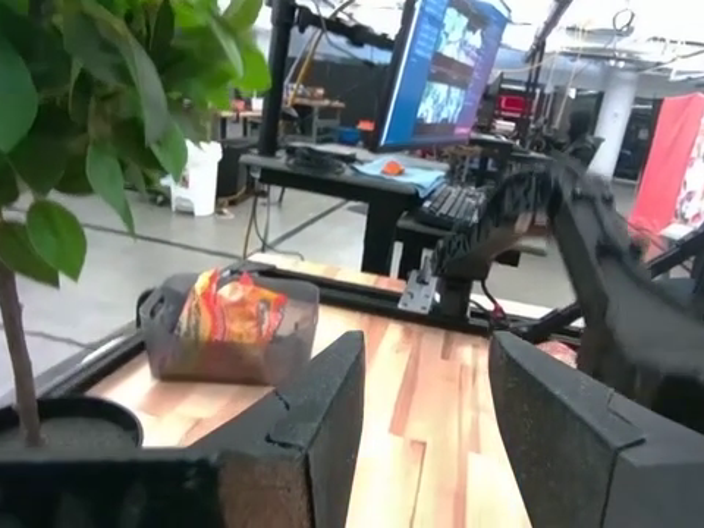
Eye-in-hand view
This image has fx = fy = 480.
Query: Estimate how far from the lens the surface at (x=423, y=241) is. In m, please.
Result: roughly 1.131 m
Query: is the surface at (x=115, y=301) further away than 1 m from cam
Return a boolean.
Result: true
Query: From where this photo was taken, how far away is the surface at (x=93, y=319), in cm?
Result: roughly 242.5 cm
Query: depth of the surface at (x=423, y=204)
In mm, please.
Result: roughly 1175 mm
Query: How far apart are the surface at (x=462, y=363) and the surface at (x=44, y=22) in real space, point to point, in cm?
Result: roughly 59.9 cm
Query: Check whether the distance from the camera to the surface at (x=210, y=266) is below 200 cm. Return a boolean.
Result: false
